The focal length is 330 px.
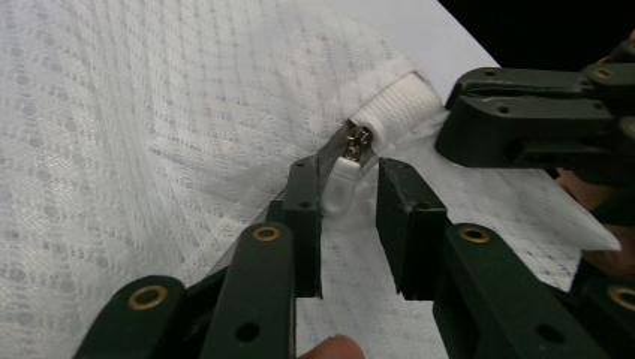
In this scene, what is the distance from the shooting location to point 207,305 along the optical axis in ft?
0.209

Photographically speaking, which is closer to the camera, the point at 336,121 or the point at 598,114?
the point at 598,114

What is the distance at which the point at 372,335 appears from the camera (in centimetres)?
12.5

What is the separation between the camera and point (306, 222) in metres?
0.073

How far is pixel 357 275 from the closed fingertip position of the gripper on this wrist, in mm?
35

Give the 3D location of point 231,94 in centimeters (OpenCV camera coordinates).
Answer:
(-3.5, -3.5, 13.3)

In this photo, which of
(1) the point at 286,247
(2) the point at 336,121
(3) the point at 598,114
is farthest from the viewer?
(2) the point at 336,121

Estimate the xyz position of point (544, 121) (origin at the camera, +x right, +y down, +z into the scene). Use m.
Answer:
(0.062, -0.016, 0.088)

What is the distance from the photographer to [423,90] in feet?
0.355

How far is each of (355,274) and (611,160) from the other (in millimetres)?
86

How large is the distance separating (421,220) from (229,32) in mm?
120

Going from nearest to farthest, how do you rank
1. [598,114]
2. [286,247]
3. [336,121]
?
[286,247], [598,114], [336,121]

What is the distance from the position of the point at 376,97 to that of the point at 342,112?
0.52 inches

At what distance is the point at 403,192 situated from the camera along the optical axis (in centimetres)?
8.2

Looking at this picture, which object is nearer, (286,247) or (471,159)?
(286,247)

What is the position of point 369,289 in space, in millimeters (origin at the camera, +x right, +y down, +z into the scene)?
(19, 42, 123)

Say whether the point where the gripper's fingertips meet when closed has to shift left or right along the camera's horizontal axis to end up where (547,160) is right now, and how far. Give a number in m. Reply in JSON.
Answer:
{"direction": "right", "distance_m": 0.059}

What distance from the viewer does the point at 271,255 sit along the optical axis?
0.062 m

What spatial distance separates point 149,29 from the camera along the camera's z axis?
13.0 centimetres

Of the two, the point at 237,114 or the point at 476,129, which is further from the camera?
the point at 237,114

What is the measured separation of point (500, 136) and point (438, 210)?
0.122 ft

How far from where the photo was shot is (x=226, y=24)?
145 millimetres

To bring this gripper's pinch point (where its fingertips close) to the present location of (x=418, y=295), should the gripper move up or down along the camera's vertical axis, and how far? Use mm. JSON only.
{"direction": "down", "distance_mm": 27}

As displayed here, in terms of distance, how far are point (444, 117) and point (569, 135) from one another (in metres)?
0.035

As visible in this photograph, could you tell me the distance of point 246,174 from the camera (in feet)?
0.392

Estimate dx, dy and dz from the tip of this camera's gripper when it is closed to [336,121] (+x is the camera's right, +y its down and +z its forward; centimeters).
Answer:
(-0.3, -2.3, 0.6)
